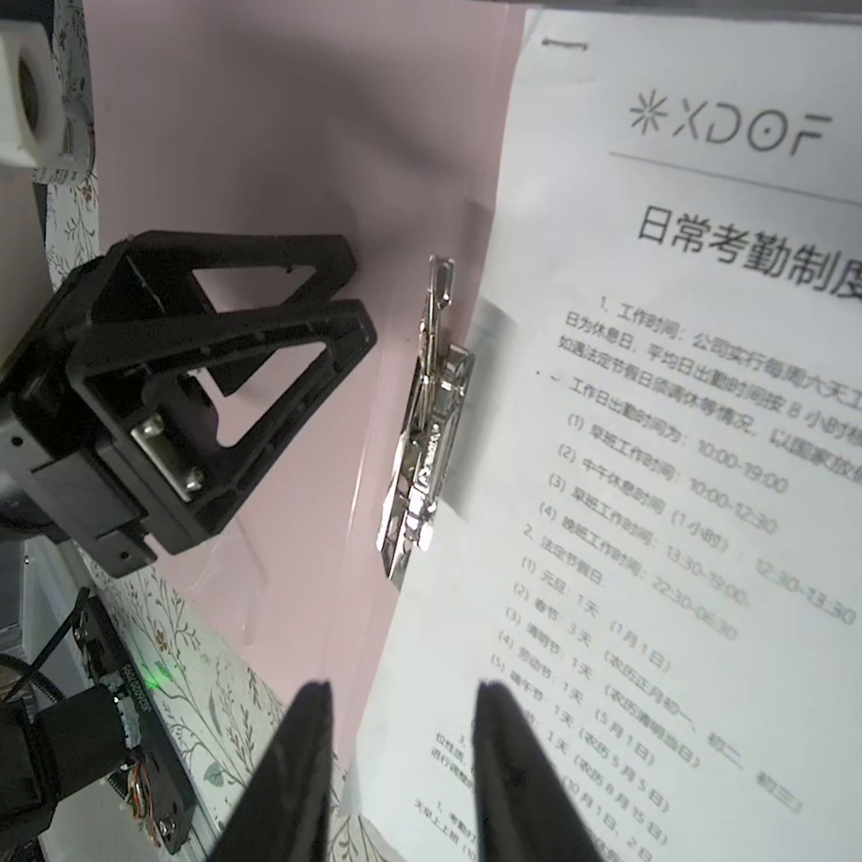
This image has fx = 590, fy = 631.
**Is the small metal clip near (443, 367) positioned less than 7 centimetres from the arm's fingertips?**
no

